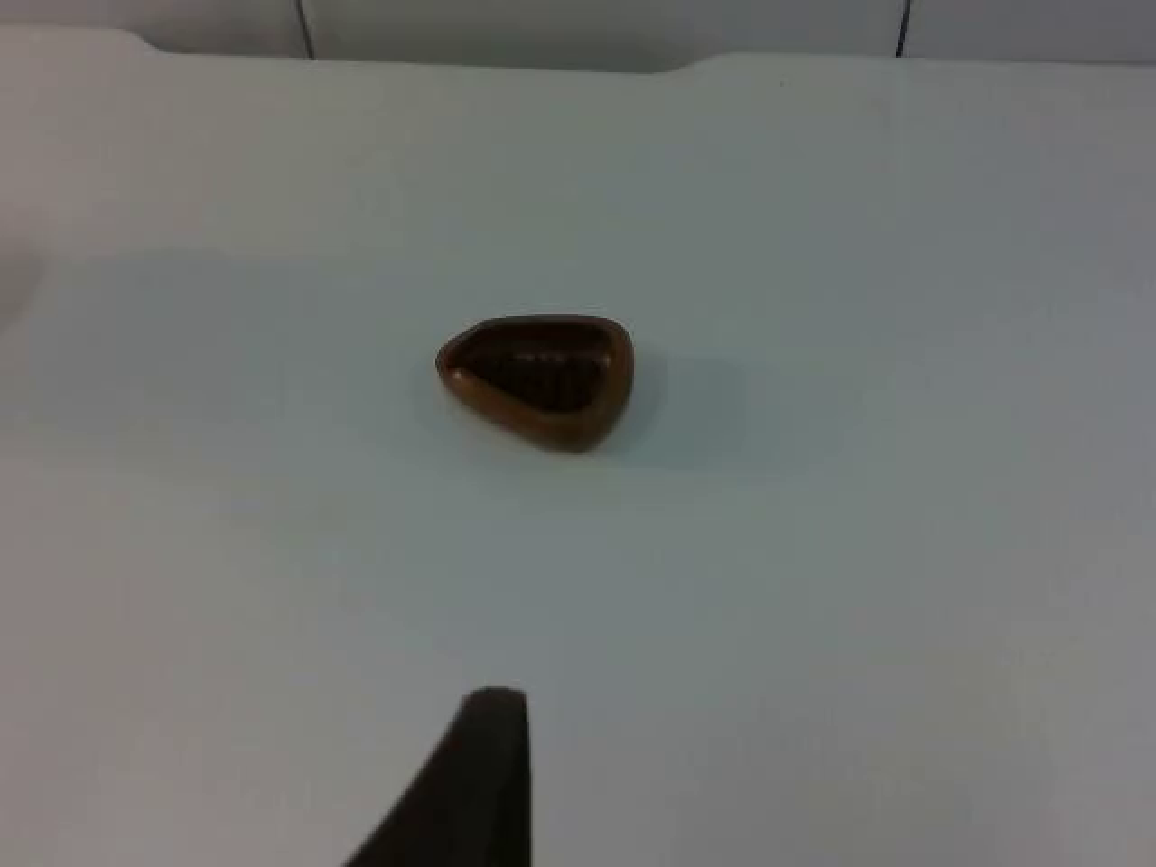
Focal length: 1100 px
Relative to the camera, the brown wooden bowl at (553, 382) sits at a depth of 53 cm.
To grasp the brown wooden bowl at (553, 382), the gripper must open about 9 cm.
